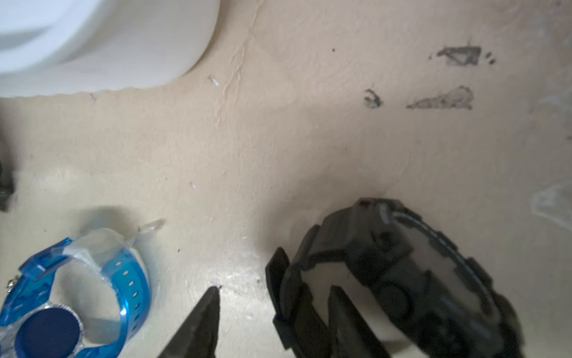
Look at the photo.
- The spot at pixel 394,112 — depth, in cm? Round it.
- 11 centimetres
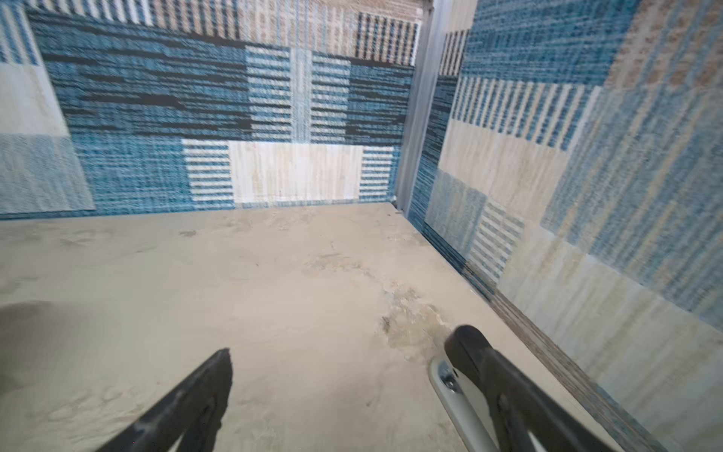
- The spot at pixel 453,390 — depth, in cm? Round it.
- 23 centimetres
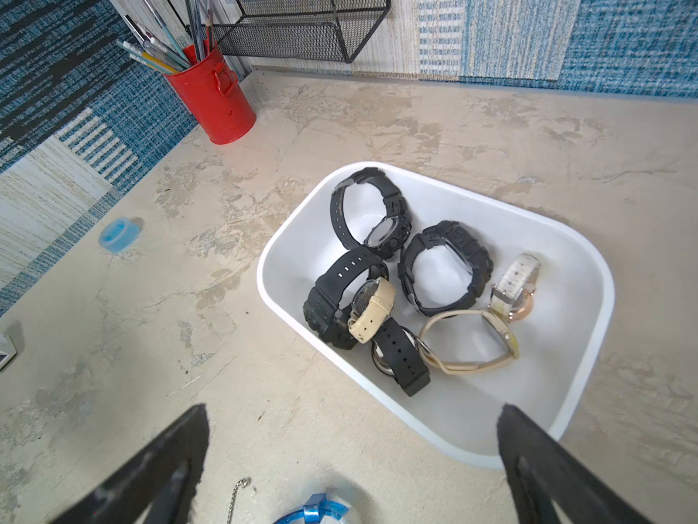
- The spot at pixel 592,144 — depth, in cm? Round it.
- 31 centimetres
